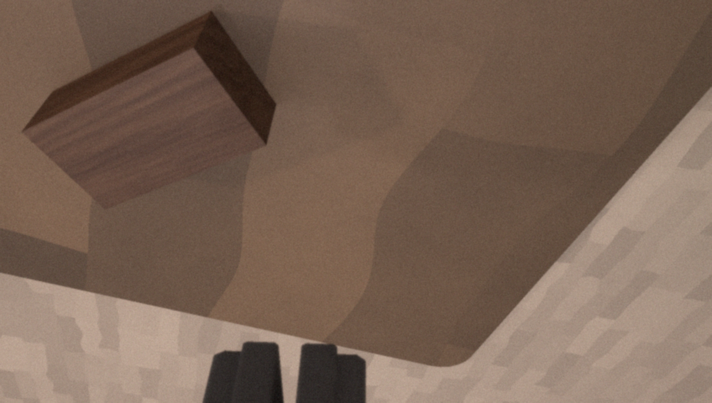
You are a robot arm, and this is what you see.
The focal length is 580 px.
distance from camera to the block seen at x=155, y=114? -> Somewhere near 15.0 cm.
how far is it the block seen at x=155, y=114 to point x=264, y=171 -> My estimate is 4.6 cm.
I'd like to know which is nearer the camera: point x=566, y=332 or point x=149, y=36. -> Point x=149, y=36 is nearer.
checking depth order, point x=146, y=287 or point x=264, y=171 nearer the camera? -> point x=264, y=171
